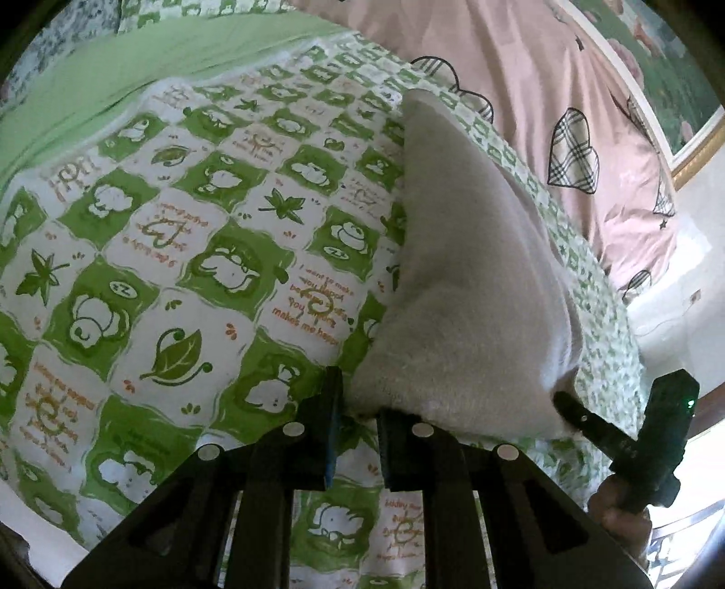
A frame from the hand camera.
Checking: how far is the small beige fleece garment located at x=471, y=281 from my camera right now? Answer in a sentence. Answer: The range from the camera to the small beige fleece garment located at x=471, y=281 is 11.4 cm.
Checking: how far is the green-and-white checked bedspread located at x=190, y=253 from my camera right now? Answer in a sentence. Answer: The range from the camera to the green-and-white checked bedspread located at x=190, y=253 is 10.6 cm.
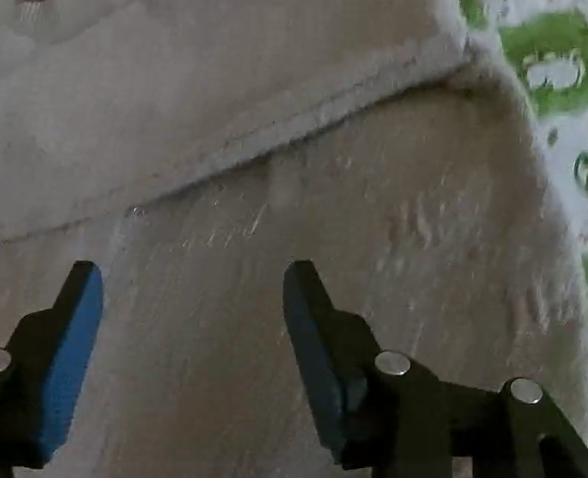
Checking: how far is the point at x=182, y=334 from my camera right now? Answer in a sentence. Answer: The range from the camera to the point at x=182, y=334 is 18.6 cm.
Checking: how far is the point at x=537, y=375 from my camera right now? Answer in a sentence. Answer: The range from the camera to the point at x=537, y=375 is 12.0 cm.
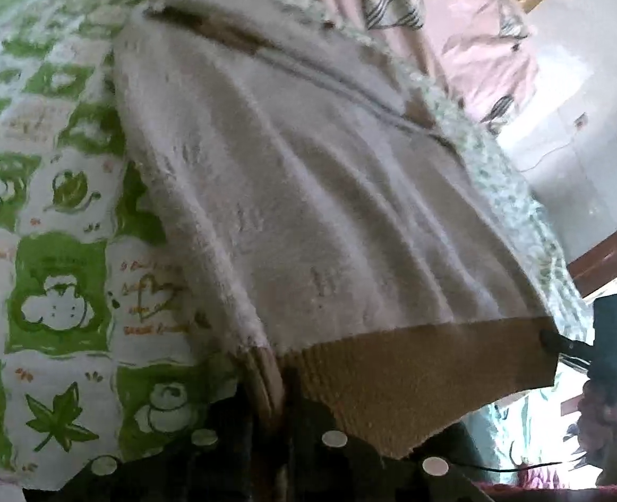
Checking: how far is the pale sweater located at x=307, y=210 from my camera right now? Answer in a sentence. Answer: The range from the camera to the pale sweater located at x=307, y=210 is 19.1 cm.
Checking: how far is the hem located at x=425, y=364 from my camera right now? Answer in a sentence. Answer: The range from the camera to the hem located at x=425, y=364 is 17.8 cm.
